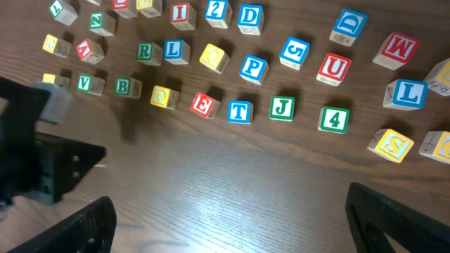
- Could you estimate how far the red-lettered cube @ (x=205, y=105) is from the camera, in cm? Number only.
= 32.9
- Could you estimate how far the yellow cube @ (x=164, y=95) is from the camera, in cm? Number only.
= 34.9
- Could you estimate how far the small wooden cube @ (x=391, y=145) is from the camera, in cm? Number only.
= 26.1
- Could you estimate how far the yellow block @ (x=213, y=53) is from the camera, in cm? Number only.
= 32.8
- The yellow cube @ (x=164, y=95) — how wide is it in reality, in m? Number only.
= 0.040
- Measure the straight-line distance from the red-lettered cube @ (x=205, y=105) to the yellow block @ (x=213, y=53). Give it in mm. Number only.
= 76
